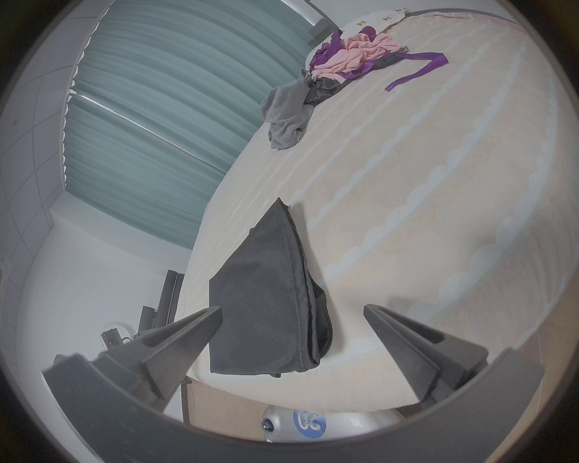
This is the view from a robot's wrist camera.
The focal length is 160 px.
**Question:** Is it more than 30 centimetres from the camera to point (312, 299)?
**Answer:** no

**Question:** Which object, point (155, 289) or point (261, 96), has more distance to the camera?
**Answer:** point (155, 289)

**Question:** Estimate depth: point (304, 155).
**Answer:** roughly 30.4 centimetres

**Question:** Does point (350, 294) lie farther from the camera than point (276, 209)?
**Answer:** no

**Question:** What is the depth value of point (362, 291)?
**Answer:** roughly 12.6 centimetres

